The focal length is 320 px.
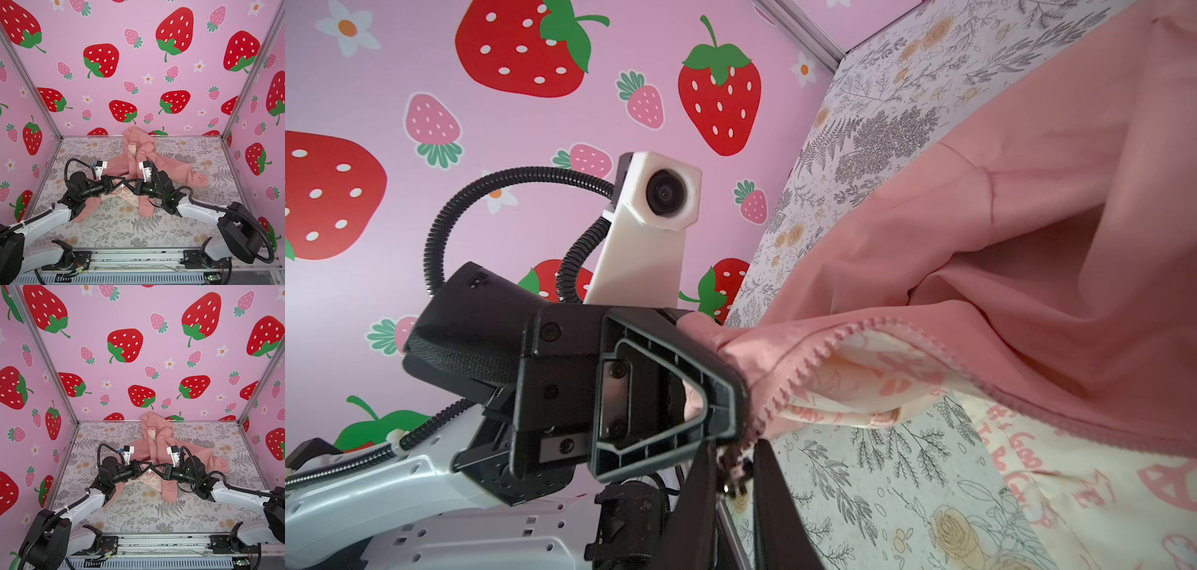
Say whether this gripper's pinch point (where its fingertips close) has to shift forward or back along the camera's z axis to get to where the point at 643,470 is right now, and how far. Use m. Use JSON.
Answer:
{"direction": "forward", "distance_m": 0.021}

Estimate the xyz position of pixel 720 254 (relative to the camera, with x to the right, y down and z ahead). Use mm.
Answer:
(-31, -46, 674)

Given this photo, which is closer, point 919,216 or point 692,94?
point 919,216

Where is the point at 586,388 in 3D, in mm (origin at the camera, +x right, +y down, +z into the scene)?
(-64, 44, 137)

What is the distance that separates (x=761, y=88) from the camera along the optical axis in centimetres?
64.5

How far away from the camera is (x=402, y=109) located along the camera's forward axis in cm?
46.0

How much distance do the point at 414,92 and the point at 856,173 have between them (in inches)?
25.42

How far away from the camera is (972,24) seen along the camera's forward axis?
36.5cm

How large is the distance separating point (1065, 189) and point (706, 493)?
25.1 centimetres

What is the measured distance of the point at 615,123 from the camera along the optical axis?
562 mm

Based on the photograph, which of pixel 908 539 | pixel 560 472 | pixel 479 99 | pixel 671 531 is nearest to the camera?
pixel 671 531

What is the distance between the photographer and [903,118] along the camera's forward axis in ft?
1.332

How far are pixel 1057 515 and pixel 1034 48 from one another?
0.351 m

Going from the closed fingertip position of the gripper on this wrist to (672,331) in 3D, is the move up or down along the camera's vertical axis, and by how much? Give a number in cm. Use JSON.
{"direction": "up", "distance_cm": 3.1}

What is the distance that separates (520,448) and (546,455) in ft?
0.037

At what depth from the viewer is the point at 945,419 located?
0.239 meters

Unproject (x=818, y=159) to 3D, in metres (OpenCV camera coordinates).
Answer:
(0.143, -0.192, 0.550)

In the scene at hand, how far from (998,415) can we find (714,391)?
21.8 centimetres

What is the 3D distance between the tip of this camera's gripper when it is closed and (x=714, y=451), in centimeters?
1.1

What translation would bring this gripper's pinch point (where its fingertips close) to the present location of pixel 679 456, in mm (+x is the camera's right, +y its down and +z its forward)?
(-17, 4, 11)

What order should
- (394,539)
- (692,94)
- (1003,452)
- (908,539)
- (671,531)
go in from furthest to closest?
(692,94)
(394,539)
(908,539)
(1003,452)
(671,531)

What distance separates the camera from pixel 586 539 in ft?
1.058

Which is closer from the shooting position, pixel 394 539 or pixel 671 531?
pixel 671 531

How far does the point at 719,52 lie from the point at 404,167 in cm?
53.9

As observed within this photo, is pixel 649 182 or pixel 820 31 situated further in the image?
pixel 820 31

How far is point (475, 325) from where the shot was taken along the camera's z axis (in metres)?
0.178

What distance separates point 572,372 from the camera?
13.5cm
